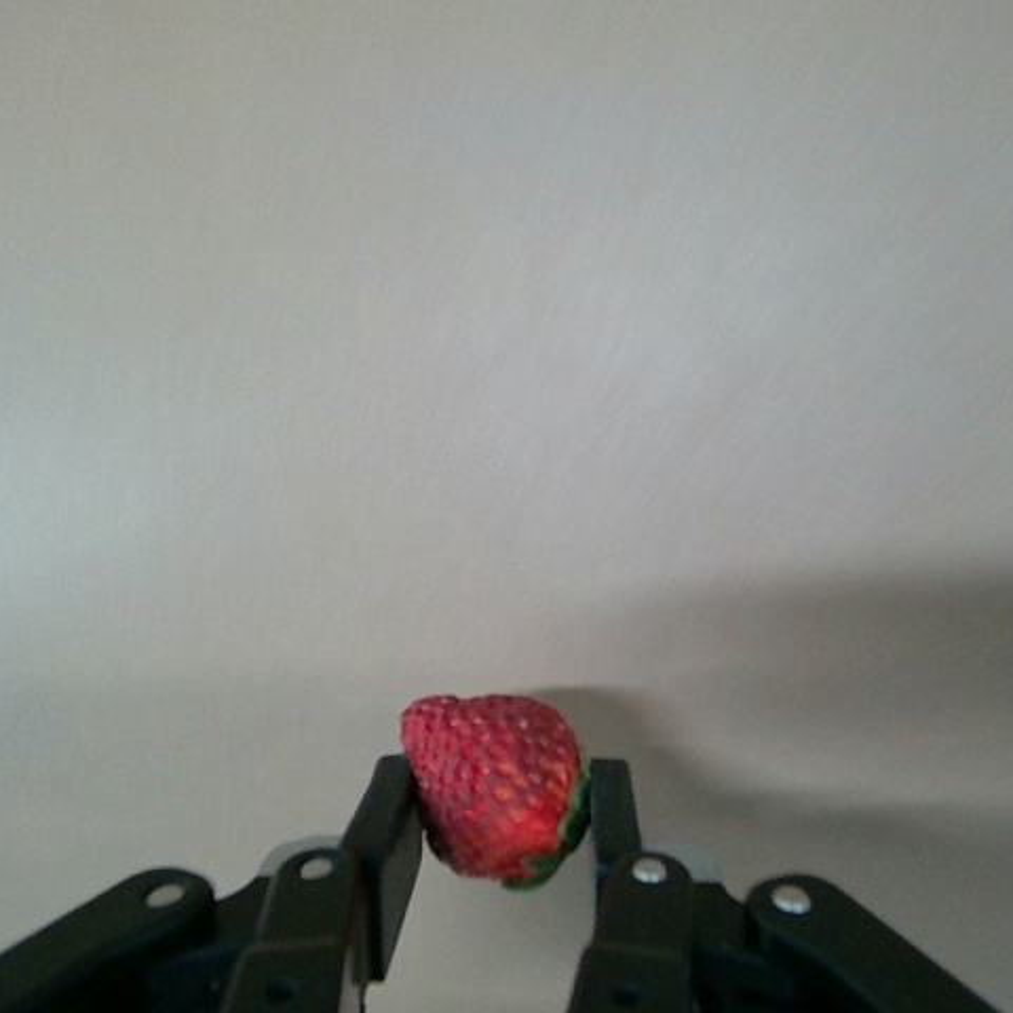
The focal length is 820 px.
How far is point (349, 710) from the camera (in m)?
0.196
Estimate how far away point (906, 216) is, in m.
0.154
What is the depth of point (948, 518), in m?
0.154
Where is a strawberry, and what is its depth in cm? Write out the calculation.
Position in the image: (497, 786)
Edges: (492, 695), (498, 880)
Span in pixels = sqrt((498 - 492)**2 + (880 - 695)**2) = 185 px
Physical span ~ 3.2 cm
Distance from the camera = focal length * physical span / span in pixels = 820 * 3.2 / 185 = 14.2 cm
